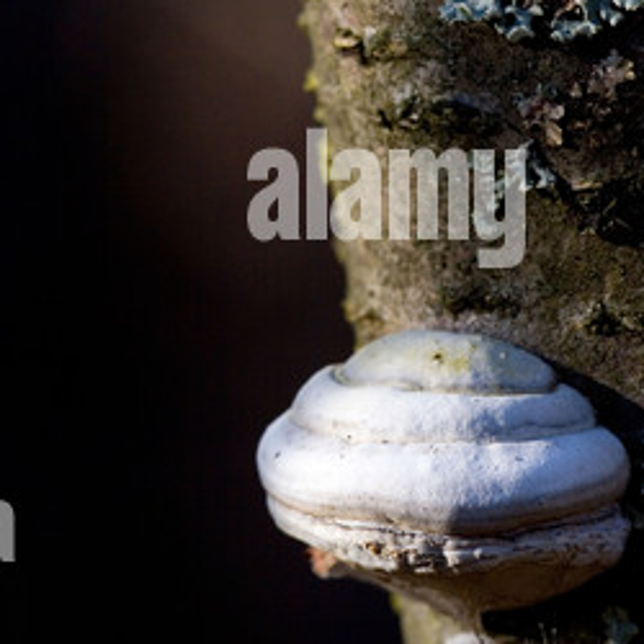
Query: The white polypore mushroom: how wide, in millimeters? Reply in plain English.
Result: The physical width of the white polypore mushroom comes out to 100 millimeters.
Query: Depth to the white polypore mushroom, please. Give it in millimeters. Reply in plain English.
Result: From the viewpoint of this photo, the white polypore mushroom is 519 millimeters away.
